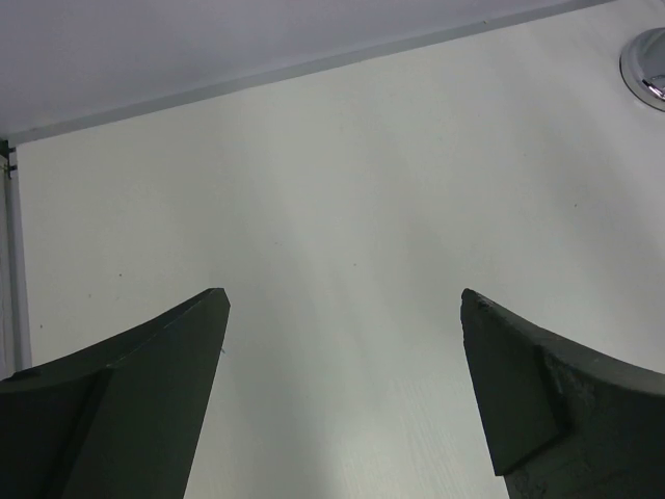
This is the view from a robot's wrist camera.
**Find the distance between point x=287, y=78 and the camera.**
594 mm

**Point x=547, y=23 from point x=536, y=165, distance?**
268 mm

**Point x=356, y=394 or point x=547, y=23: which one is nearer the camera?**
point x=356, y=394

